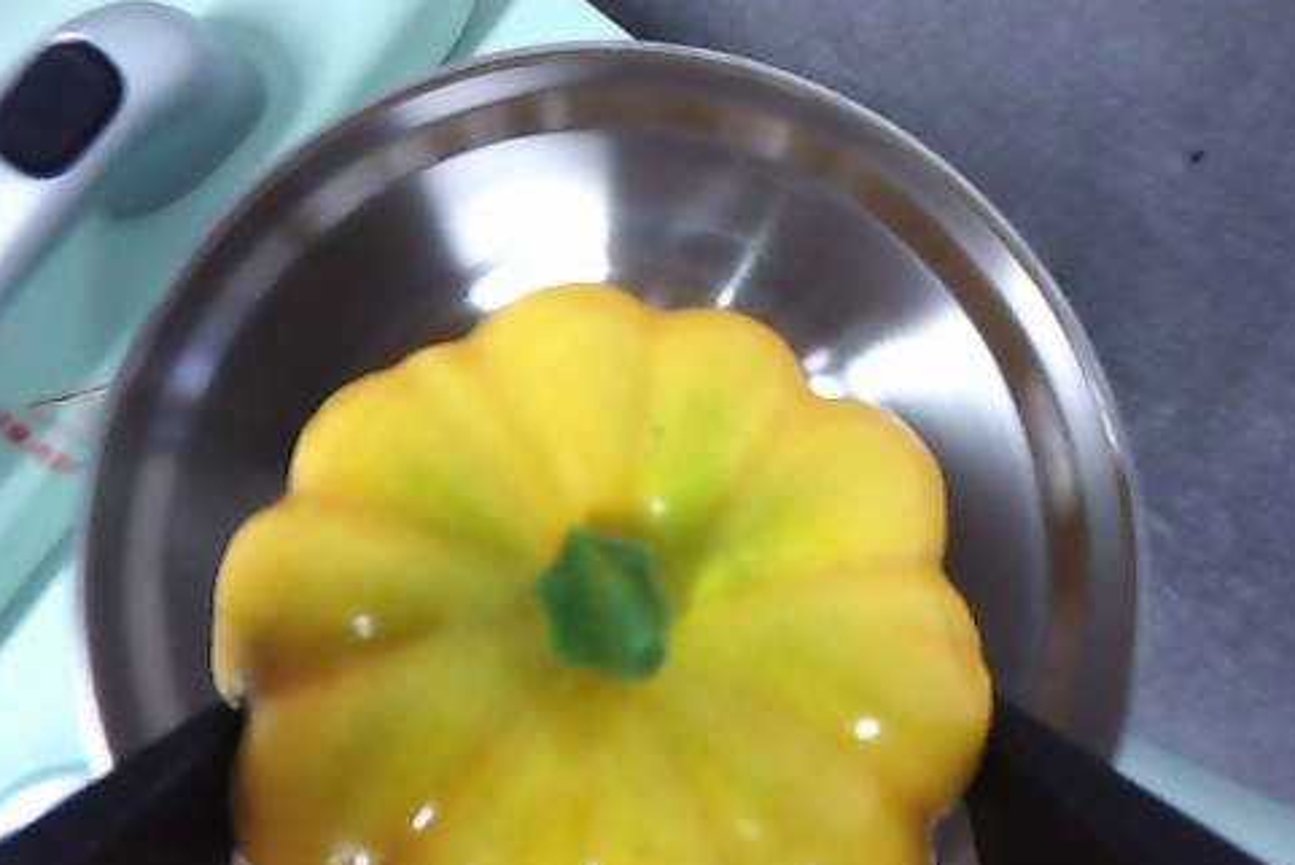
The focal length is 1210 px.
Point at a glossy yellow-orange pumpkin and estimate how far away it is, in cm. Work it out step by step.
Location: (599, 648)
Edge pixels: (219, 612), (981, 739)
Apparent size = √((981 - 219)² + (739 - 612)²) = 773 px
Real size ≈ 6.7 cm
Depth = focal length · real size / apparent size = 1210 · 6.7 / 773 = 10.5 cm
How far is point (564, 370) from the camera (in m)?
0.114
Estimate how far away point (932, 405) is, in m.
0.182
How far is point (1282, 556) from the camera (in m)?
0.325
